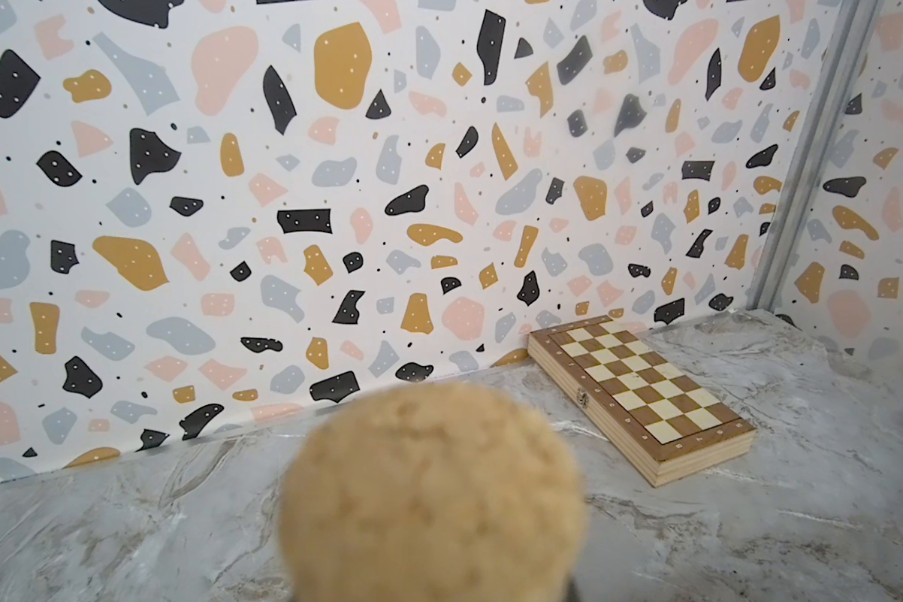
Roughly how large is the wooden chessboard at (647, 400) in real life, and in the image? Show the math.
True size ≈ 23.3 cm
Opposite edges: (570, 323), (712, 464)
Apparent size = sqrt((712 - 570)^2 + (464 - 323)^2) = 200 px
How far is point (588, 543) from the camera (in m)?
0.431
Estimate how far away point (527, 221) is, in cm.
60.1
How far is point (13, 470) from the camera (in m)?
0.507
